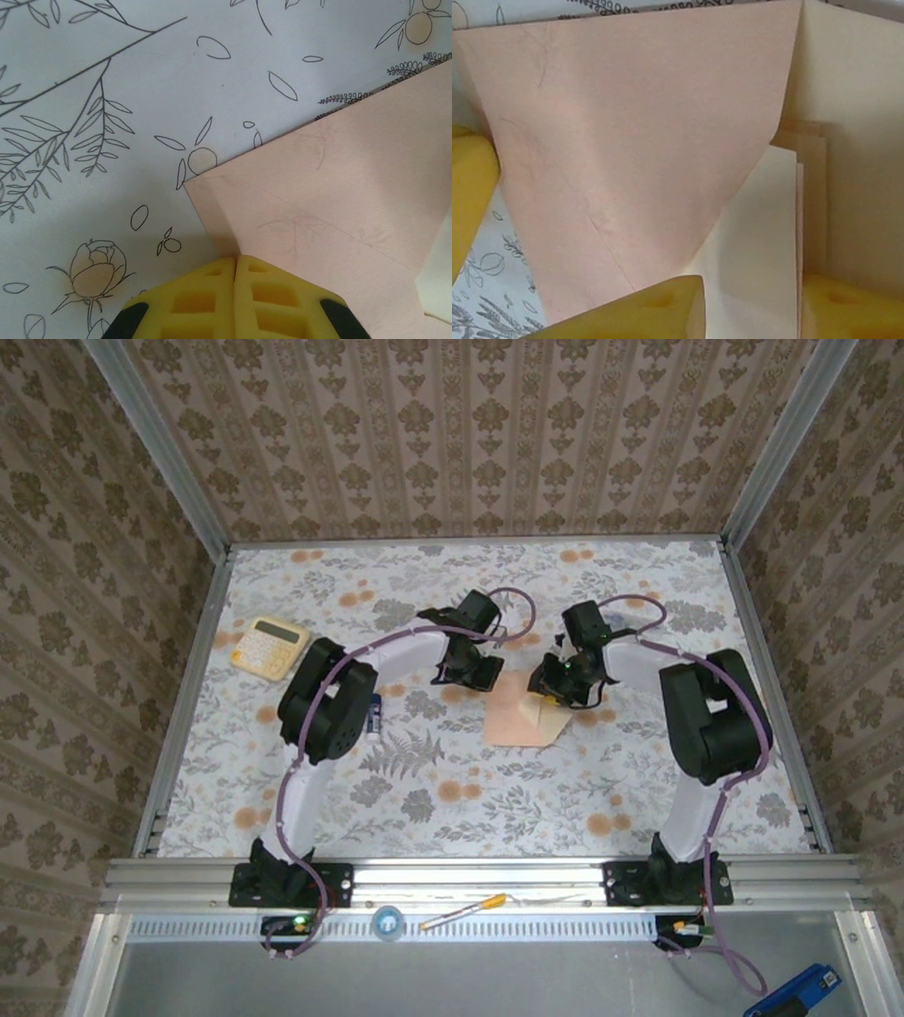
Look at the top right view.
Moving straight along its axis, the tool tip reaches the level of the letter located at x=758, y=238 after 0.6 cm.
